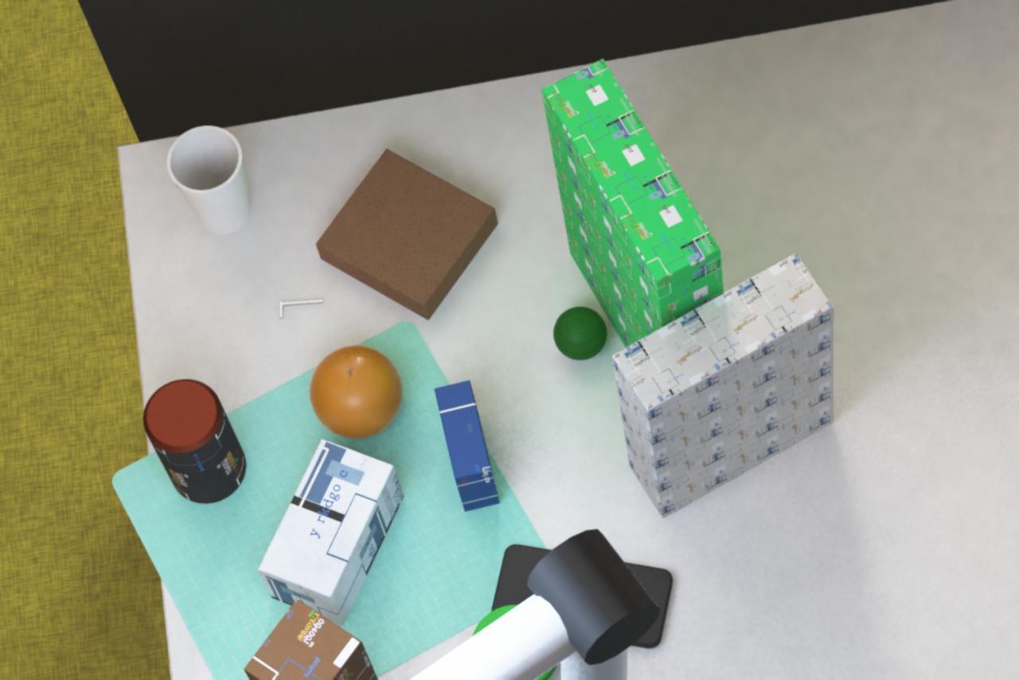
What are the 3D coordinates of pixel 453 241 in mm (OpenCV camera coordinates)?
(-49, -85, 2622)

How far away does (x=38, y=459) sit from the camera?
10.850 feet

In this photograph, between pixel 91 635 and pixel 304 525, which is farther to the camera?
pixel 91 635

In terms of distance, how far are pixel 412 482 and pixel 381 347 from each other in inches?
5.15

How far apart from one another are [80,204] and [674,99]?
97.7cm

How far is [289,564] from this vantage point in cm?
246.8

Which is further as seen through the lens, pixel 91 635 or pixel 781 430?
pixel 91 635

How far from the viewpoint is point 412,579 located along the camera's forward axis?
99.52 inches

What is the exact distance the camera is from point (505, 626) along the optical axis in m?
2.033

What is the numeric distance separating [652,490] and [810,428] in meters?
0.147

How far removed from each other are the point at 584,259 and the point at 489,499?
222 millimetres

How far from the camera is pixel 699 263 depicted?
2304mm

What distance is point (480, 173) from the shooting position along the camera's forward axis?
2.683 meters

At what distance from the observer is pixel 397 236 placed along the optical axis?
2.629 m

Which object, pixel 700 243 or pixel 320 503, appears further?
pixel 320 503

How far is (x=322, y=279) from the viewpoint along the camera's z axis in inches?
104.50

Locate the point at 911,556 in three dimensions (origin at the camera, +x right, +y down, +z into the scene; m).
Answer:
(0.332, 0.179, 2.495)
